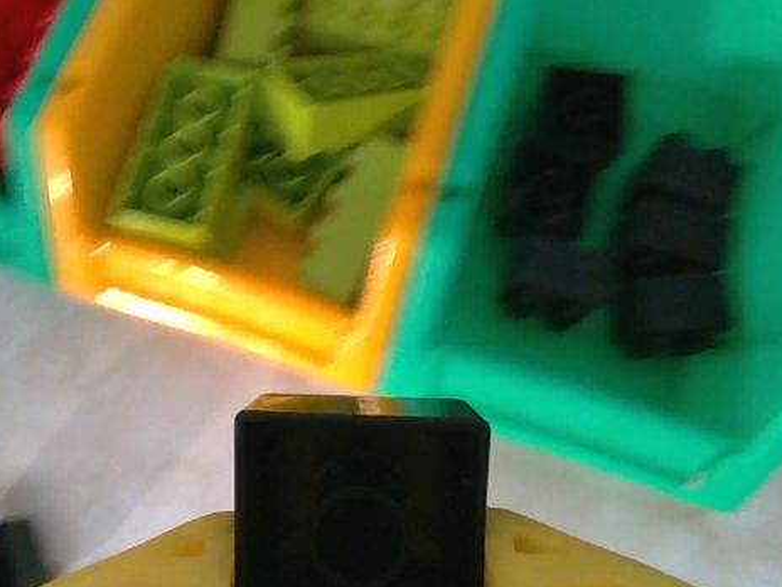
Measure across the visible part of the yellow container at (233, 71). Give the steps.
Actual span ≈ 12.1 cm
Edge pixels: (89, 24), (449, 142)
Apparent span = √((449 - 89)² + (142 - 24)²) = 379 px
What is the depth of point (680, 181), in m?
0.23
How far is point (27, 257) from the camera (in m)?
0.23
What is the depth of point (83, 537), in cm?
25.0
